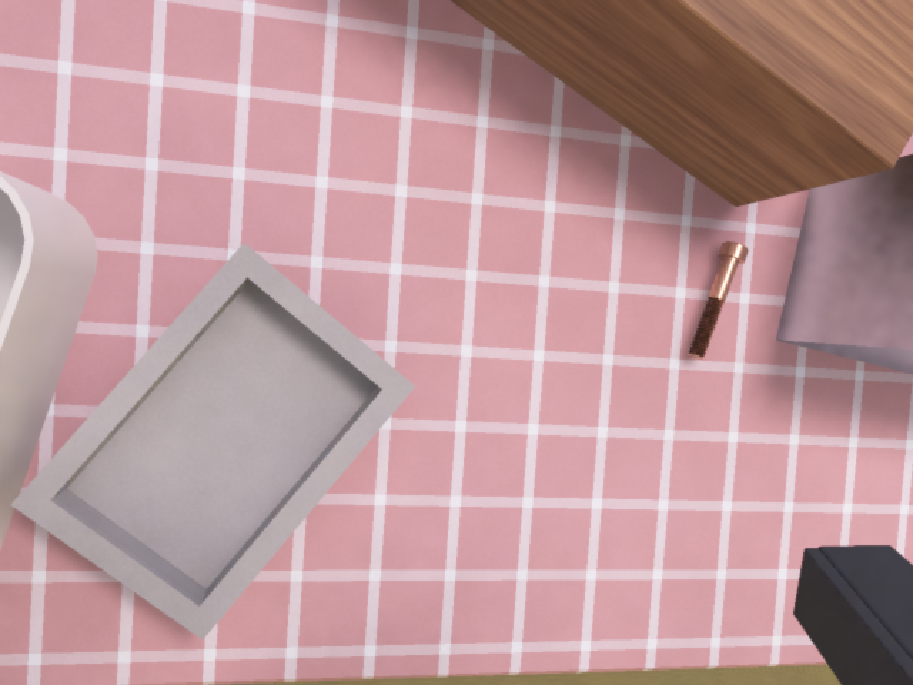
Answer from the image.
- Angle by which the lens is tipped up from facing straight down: 12 deg
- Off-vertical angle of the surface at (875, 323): 0 deg
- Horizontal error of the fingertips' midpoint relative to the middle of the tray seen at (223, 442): 3.5 cm
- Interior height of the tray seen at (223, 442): 1.3 cm
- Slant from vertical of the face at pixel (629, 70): 0 deg
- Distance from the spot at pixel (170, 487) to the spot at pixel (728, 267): 19.6 cm
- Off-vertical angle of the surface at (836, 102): 90 deg
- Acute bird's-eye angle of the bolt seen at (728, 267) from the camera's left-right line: 69 deg
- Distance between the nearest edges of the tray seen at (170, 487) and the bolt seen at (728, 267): 9.9 cm
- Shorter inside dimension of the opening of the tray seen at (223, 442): 5.1 cm
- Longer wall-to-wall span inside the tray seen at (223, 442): 8.1 cm
